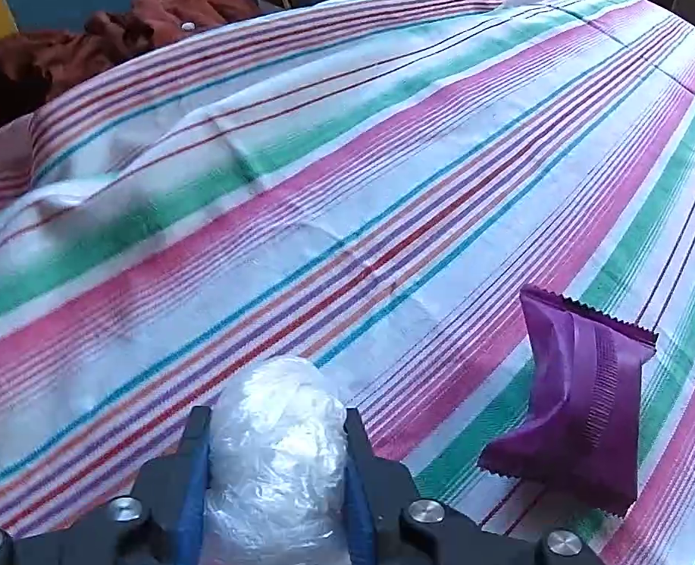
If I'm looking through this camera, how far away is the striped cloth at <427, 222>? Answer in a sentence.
The camera sees the striped cloth at <427, 222> at a depth of 17.9 cm.
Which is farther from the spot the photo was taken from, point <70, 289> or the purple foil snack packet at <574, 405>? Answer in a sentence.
From the camera's viewpoint, the farther of point <70, 289> and the purple foil snack packet at <574, 405> is point <70, 289>.
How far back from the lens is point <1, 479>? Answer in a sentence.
From the viewpoint of this photo, point <1, 479> is 10.7 cm away.
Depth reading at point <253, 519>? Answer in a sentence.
The camera's distance to point <253, 519> comes out to 8.7 cm.
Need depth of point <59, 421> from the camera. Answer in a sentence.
The distance between the lens and point <59, 421> is 12.3 cm.
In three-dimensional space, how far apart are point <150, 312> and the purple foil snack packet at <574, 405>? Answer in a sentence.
Point <150, 312> and the purple foil snack packet at <574, 405> sit about 13.5 cm from each other.
